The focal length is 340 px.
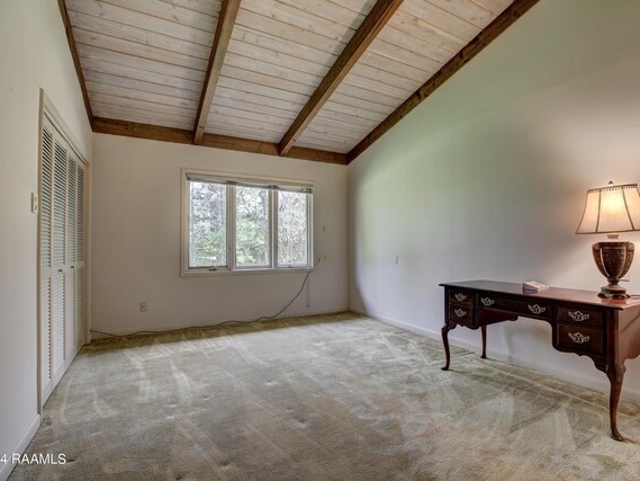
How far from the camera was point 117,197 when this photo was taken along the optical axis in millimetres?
3945

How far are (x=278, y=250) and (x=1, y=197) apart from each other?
3418 mm

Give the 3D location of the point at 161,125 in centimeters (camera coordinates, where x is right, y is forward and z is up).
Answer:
(-192, 414, 139)

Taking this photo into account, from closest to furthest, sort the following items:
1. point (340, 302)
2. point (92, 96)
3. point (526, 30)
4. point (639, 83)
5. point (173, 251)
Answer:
1. point (639, 83)
2. point (526, 30)
3. point (92, 96)
4. point (173, 251)
5. point (340, 302)

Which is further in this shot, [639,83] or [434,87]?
[434,87]

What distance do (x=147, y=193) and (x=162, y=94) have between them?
1.16 m

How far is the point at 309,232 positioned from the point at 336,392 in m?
2.94

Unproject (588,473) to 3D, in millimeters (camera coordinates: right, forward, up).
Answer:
(1251, 1550, -1083)

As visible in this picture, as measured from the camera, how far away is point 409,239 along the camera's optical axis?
4.08 metres

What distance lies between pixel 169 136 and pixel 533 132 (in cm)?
392

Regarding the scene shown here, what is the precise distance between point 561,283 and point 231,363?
2.83 meters

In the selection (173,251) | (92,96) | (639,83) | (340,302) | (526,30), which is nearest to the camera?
(639,83)

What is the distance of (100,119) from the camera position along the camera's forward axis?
12.6 ft

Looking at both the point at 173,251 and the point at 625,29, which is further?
the point at 173,251

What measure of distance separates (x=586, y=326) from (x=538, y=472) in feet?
2.89

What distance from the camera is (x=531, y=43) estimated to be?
2821mm

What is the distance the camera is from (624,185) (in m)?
2.10

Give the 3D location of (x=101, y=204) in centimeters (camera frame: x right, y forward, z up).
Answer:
(-246, 387, 41)

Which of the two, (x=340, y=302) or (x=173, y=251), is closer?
(x=173, y=251)

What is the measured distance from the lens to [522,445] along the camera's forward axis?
5.82ft

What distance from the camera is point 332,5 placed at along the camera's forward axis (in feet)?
9.24

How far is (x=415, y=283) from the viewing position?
4.00 m

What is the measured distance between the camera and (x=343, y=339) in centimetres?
377
